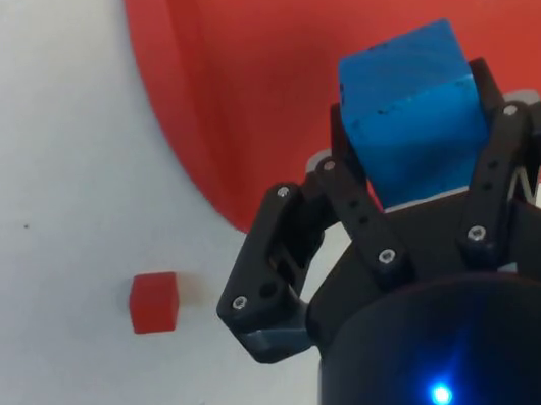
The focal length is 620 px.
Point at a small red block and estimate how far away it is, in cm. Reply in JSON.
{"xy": [154, 292], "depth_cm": 43.2}
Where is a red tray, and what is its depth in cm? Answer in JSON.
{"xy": [245, 21], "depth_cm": 34.8}
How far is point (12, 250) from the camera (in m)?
0.420
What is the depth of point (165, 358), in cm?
49.6
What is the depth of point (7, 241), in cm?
41.5
